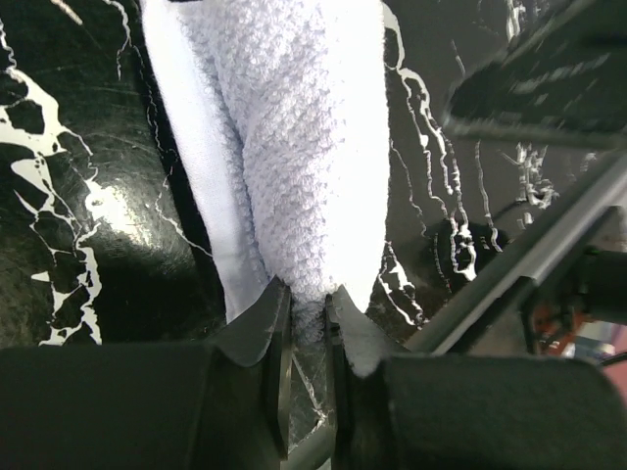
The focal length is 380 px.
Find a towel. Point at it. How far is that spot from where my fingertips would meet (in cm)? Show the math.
Where the fingertips would meet: pixel (310, 288), depth: about 14.9 cm
Towel: pixel (270, 83), depth: about 11.4 cm
Forward = object depth - fingertip depth = 11.4 - 14.9 = -3.5 cm
Right of the fingertips: about -1.1 cm
Down from the fingertips: about -6.6 cm
Straight-line distance = sqrt(forward^2 + right^2 + down^2) = sqrt((-3.5)^2 + (-1.1)^2 + (-6.6)^2) = 7.6 cm
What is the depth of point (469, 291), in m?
0.262
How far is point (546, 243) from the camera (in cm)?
31.9
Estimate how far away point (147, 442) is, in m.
0.033
